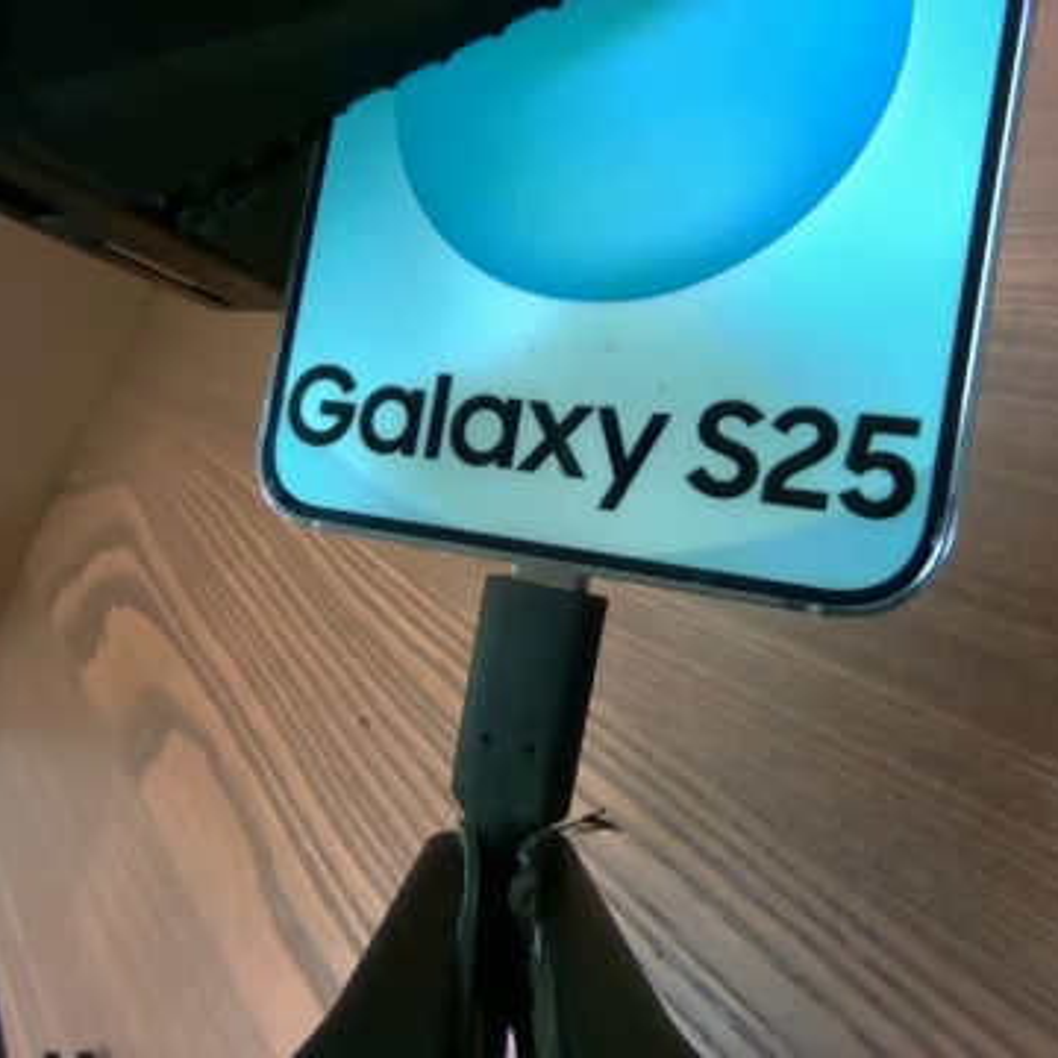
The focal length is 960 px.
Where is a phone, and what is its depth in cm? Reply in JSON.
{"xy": [645, 263], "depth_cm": 8.9}
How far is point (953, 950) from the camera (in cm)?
16.9
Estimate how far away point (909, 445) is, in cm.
7.8
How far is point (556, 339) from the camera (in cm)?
9.1
